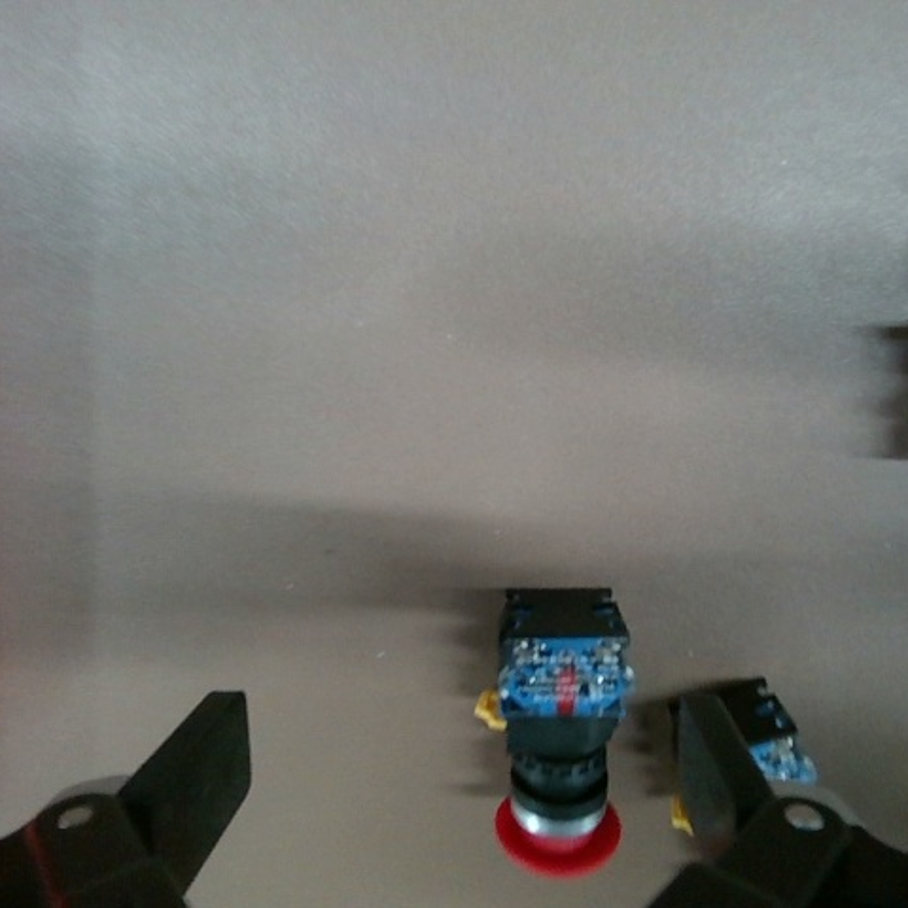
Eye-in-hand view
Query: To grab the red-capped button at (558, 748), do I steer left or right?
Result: That's right.
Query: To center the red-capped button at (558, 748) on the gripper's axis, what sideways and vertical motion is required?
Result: It's 24 mm right and 22 mm down.
